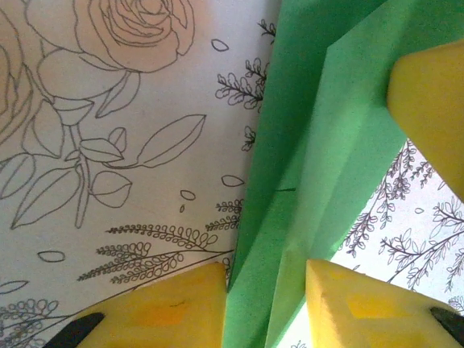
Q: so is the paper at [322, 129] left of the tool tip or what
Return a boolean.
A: False
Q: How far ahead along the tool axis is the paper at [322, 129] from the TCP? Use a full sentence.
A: Projected onto the approach axis, the distance from the fingertips to the paper at [322, 129] comes to 0.02 meters.
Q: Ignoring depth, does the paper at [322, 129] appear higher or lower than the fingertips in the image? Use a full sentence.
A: In the image, the paper at [322, 129] appears higher than the fingertips.
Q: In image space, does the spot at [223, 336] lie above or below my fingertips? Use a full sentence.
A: In the 2D image, the spot at [223, 336] is below the fingertips.
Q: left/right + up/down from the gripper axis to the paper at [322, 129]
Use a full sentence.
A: Aligning the claw with the paper at [322, 129] in the end effector's frame takes 0.02 meters right and 0.04 meters up.
